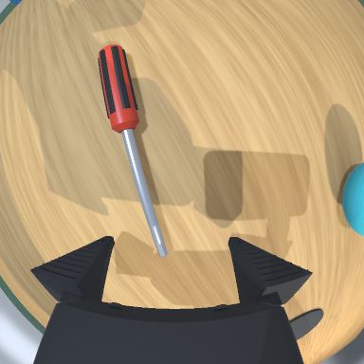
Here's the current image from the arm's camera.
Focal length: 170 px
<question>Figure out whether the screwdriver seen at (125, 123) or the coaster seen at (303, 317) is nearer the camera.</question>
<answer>The screwdriver.</answer>
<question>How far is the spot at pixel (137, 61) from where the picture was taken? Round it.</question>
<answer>8 cm.</answer>
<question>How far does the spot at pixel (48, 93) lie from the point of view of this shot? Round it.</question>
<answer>9 cm.</answer>
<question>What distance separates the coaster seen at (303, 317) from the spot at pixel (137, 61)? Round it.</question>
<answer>30 cm.</answer>
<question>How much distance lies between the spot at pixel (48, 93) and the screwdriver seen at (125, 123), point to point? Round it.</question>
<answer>9 cm.</answer>
